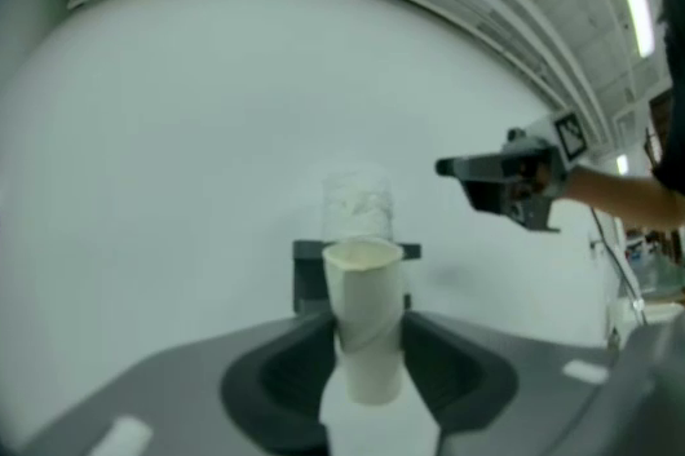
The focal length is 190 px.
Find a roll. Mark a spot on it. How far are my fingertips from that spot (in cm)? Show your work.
Where the fingertips would meet: at (381, 306), depth ~ 11.0 cm
Roll: at (356, 204), depth ~ 22.9 cm
Forward = object depth - fingertip depth = 22.9 - 11.0 = 11.9 cm
Right of the fingertips ~ -2.2 cm
Down from the fingertips ~ -6.8 cm
Distance = sqrt(forward**2 + right**2 + down**2) = sqrt(11.9**2 + (-2.2)**2 + (-6.8)**2) = 13.9 cm
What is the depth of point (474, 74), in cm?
74.8
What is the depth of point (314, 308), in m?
0.208
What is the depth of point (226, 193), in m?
0.270
